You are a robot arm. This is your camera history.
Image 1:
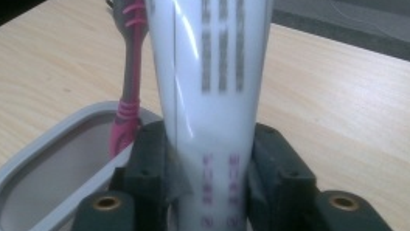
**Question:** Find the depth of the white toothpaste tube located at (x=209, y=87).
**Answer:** Approx. 0.084 meters.

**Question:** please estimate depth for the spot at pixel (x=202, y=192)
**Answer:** Approx. 0.088 meters.

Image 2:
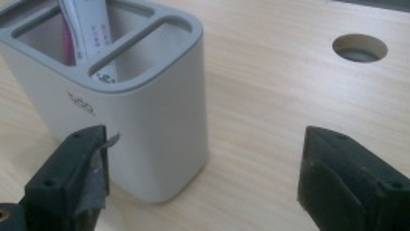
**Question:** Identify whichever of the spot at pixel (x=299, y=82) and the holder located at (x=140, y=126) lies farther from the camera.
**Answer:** The spot at pixel (x=299, y=82).

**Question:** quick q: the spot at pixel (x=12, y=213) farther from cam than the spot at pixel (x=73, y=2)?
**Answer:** Nope.

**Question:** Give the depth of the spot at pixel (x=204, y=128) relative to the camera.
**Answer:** Approx. 0.229 meters.

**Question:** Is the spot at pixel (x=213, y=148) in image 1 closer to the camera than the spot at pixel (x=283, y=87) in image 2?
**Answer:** Yep.

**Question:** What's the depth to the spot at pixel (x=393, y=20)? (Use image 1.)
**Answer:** Approx. 1.553 meters.

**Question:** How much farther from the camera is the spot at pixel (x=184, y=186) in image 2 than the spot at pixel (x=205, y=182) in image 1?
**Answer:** 0.152 meters.

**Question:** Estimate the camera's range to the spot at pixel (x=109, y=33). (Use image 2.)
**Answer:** Approx. 0.224 meters.

